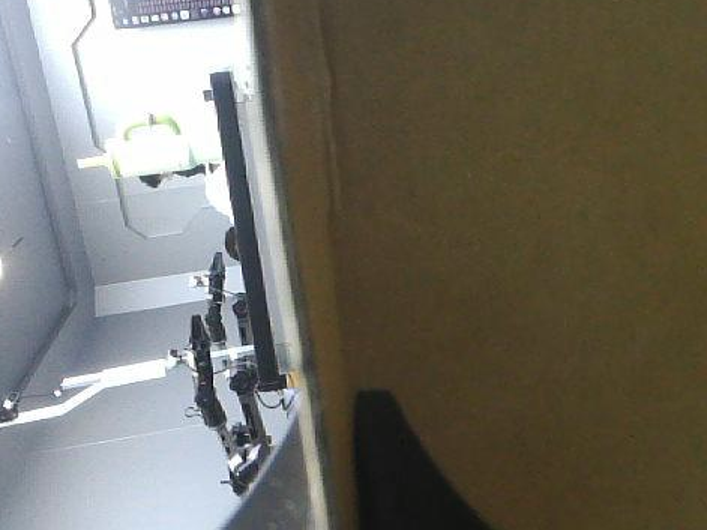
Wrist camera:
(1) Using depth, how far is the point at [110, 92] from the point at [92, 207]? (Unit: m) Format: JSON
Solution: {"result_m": 0.84}
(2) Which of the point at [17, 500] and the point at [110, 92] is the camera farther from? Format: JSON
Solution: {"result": "point at [110, 92]"}
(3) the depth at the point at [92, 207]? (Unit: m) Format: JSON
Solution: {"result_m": 5.34}
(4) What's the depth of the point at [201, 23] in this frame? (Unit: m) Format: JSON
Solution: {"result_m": 5.36}
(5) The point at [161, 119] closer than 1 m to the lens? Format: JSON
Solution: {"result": false}
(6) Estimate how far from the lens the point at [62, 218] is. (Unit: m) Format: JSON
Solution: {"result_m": 5.16}
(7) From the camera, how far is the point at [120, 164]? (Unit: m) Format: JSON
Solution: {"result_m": 2.17}
